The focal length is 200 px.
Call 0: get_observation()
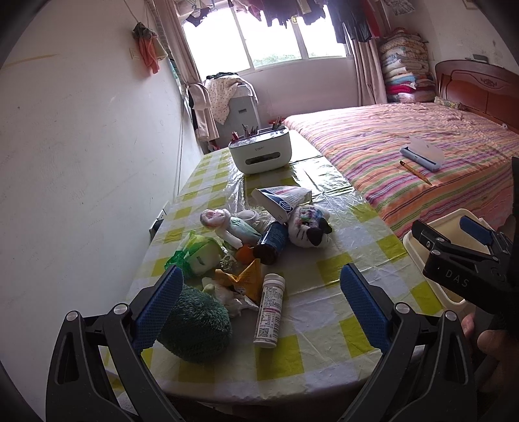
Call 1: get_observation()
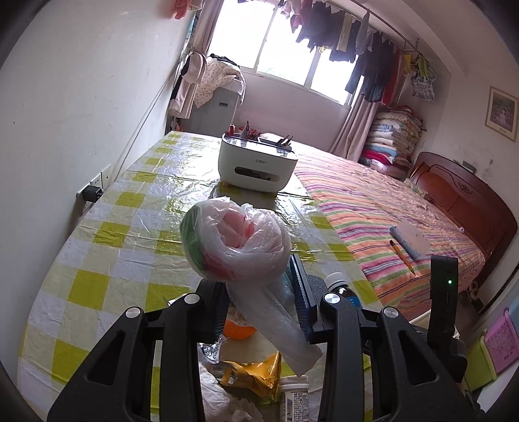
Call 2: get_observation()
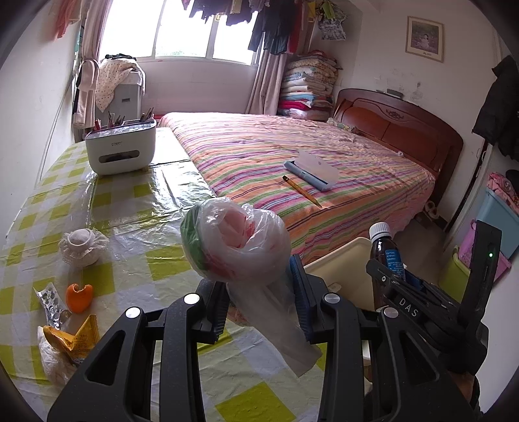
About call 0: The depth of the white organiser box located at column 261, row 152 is 60.1 cm.
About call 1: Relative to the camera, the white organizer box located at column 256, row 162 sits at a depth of 46.6 cm.
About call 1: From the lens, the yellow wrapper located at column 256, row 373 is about 13.1 cm away.
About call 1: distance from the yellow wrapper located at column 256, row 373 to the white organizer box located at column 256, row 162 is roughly 42.3 cm
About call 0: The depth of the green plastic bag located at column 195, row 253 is 31.7 cm.
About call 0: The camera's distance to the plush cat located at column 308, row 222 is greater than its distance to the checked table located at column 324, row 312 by 9.2 cm.
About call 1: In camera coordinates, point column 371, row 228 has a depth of 54.4 cm.
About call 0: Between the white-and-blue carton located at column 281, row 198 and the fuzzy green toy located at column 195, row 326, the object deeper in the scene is the white-and-blue carton.
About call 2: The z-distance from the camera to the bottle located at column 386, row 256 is 19.1 cm.
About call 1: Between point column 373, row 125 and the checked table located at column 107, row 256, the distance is 325.6 cm.
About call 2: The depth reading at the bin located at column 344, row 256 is 33.6 cm.
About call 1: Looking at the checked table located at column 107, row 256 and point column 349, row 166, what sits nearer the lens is the checked table located at column 107, row 256.
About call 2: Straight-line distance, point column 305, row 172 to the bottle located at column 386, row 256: 37.0 cm.
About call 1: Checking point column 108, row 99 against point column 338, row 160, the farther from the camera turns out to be point column 338, row 160.
